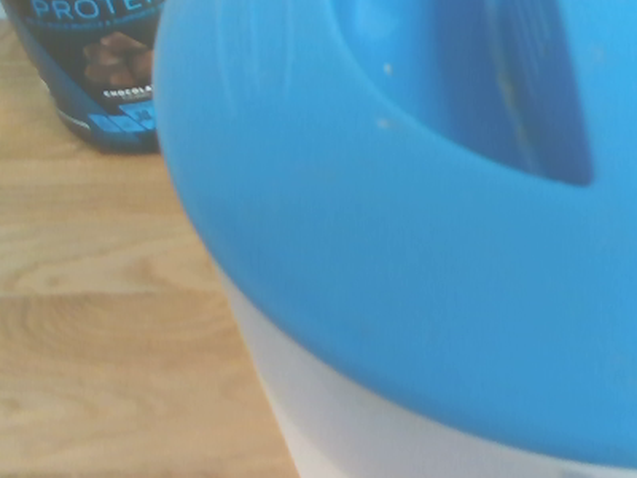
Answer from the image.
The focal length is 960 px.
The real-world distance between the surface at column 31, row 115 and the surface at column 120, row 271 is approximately 137 mm.
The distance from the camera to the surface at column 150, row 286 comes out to 484 mm.
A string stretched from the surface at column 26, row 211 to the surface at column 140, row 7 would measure 129 mm.
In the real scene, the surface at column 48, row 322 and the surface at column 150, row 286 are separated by 50 mm, point to point.
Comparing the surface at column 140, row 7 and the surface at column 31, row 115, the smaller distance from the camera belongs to the surface at column 140, row 7.
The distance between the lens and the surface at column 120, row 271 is 492 mm.
